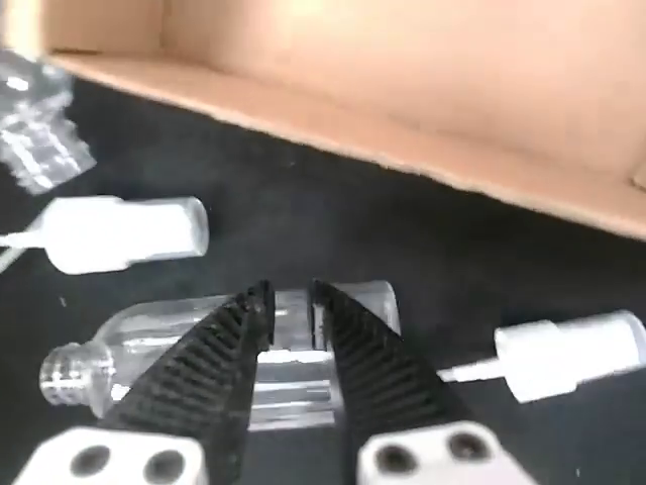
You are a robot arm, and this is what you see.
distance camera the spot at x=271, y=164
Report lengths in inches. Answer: Around 5.5 in.
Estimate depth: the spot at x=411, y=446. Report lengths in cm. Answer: Around 7.5 cm.
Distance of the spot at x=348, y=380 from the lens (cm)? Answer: Around 9.5 cm.
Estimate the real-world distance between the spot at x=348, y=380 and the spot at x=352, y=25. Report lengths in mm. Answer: Around 89 mm.
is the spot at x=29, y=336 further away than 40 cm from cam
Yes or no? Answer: No.
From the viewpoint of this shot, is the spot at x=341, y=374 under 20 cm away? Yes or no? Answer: Yes.
